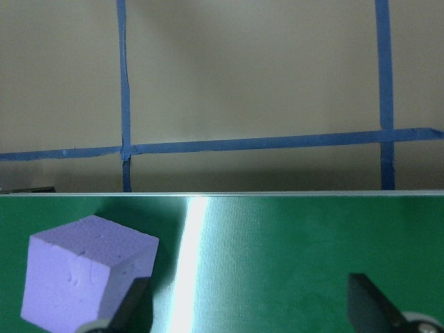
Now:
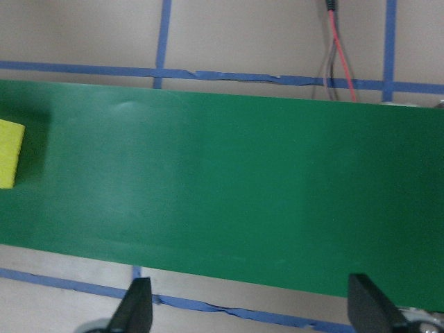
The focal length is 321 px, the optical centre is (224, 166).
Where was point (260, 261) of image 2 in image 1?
out of view
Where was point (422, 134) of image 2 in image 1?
out of view
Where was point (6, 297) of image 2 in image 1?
out of view
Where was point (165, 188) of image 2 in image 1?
out of view
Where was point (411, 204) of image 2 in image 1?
out of view
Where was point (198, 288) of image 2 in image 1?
out of view
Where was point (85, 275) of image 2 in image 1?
out of view
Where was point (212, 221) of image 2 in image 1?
out of view
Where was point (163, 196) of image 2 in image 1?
out of view
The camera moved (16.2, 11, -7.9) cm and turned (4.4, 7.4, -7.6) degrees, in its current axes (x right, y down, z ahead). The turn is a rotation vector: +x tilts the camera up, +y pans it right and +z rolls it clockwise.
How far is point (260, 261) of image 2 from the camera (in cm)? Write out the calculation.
In image 1: out of view, so can't triangulate
Depth by eye ≈ 25.3 cm
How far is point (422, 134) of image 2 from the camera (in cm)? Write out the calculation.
In image 1: out of view, so can't triangulate
Depth by eye ≈ 24.9 cm
